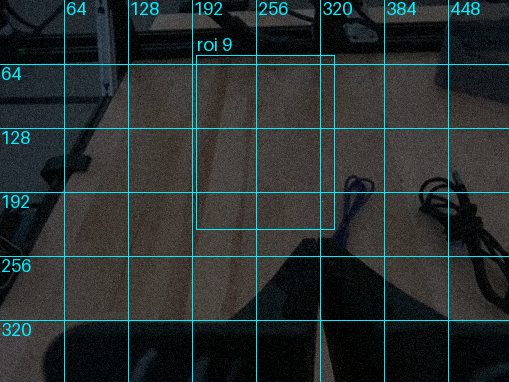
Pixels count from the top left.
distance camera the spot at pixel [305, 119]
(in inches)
18.8 inches
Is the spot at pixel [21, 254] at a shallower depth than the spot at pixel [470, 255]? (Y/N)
N
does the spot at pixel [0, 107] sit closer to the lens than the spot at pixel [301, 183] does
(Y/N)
N
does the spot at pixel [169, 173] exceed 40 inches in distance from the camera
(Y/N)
N
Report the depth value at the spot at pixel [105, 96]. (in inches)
22.0 inches
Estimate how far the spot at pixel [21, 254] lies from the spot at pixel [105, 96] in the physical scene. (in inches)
11.3 inches
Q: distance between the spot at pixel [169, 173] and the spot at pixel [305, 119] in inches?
7.8 inches
